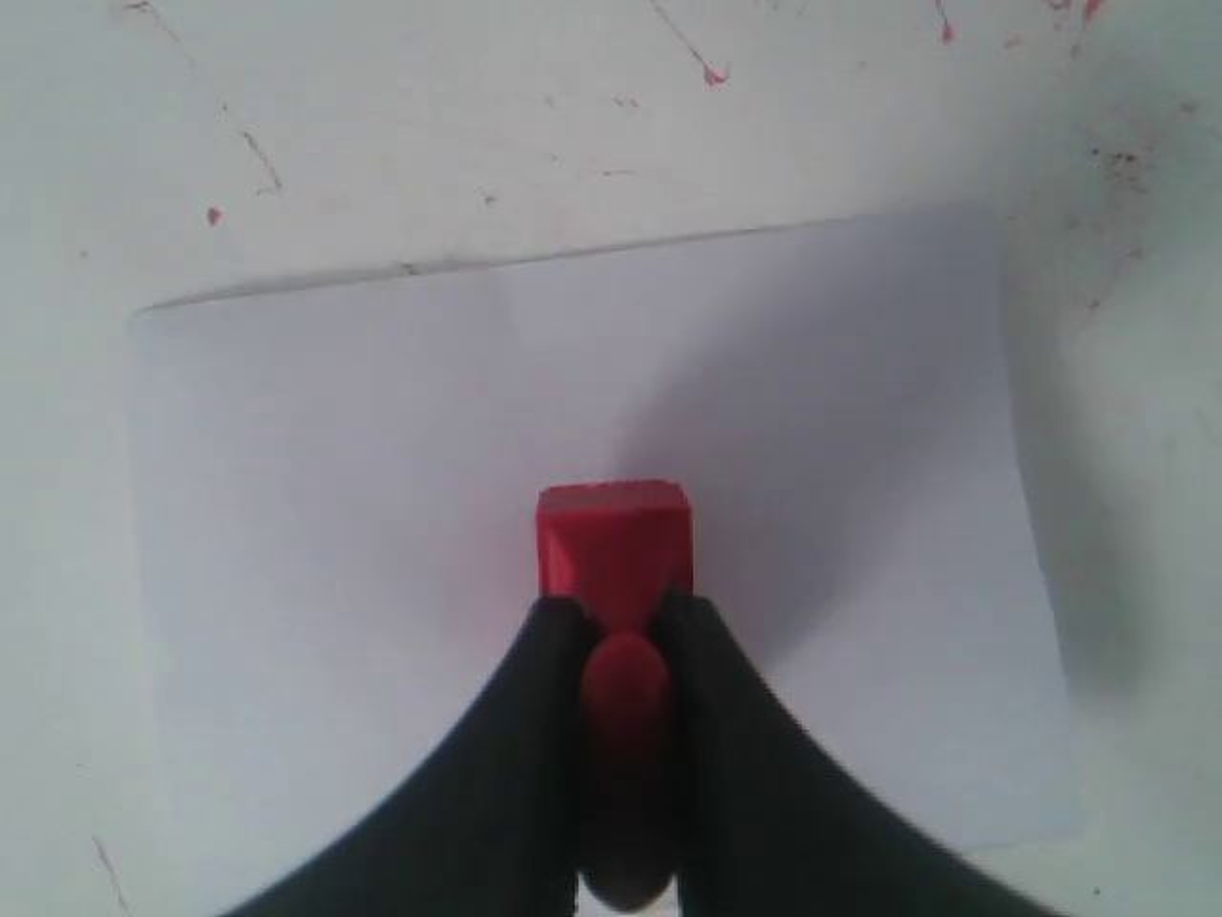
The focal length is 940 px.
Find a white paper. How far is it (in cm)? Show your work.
Location: (344, 478)
Edge pixels: (150, 627), (1026, 519)
Apparent size = √((1026 − 150)² + (627 − 519)²) = 883 px
Physical size ≈ 15.0 cm
Depth = focal length × physical size ÷ apparent size = 940 × 15.0 ÷ 883 = 16.0 cm
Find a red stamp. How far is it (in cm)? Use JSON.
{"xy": [611, 543], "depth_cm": 11.6}
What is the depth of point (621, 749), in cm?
10.0
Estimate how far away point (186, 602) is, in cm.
15.8
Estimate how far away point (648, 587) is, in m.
0.115
